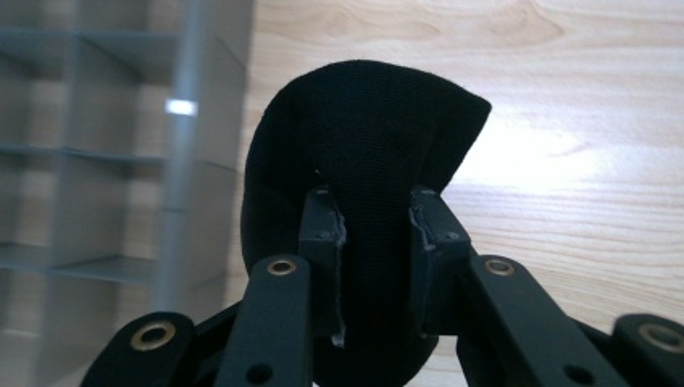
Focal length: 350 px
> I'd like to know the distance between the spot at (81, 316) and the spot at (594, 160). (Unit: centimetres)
~29.4 cm
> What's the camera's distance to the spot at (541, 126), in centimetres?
~19.2 cm
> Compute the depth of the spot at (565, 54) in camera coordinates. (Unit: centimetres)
~19.3 cm
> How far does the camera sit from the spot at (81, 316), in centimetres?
~19.3 cm
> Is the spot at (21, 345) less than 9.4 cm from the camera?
no
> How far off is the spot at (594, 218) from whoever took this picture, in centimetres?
~18.7 cm
